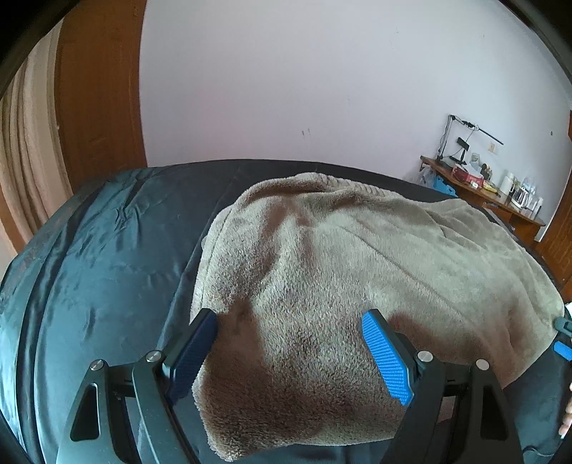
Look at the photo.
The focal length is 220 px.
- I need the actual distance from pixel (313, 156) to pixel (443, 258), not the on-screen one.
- Roughly 140.4 centimetres
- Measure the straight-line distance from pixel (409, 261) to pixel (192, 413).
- Roughly 19.5 centimetres
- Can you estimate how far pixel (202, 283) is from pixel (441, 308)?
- Roughly 16.1 centimetres
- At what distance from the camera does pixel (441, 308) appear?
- Roughly 11.8 centimetres
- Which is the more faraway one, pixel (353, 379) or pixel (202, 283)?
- Pixel (202, 283)
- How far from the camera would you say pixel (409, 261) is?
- Roughly 15.6 centimetres
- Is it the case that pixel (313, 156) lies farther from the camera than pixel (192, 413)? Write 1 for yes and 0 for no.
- 1
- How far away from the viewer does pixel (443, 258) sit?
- Roughly 16.0 centimetres
